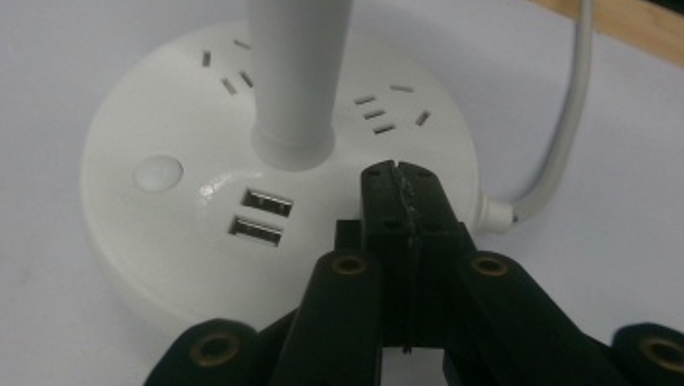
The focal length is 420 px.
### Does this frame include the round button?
Yes.

